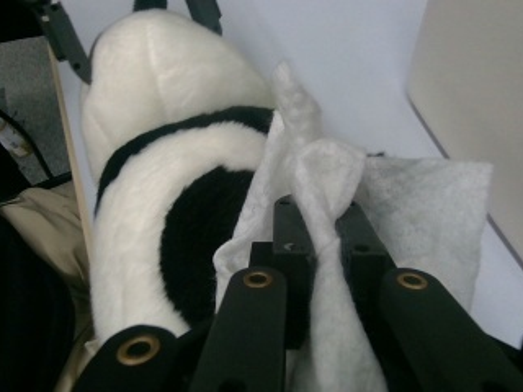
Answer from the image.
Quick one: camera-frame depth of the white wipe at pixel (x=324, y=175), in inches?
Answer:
around 4.0 inches
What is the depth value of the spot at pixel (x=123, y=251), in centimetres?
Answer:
around 14.5 centimetres
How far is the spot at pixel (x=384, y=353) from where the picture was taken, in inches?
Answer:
around 2.6 inches
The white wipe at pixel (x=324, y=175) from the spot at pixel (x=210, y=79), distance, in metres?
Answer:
around 0.100 metres
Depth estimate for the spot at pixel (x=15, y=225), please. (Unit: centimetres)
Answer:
around 39.0 centimetres
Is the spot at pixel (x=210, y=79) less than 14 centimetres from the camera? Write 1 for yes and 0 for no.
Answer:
0
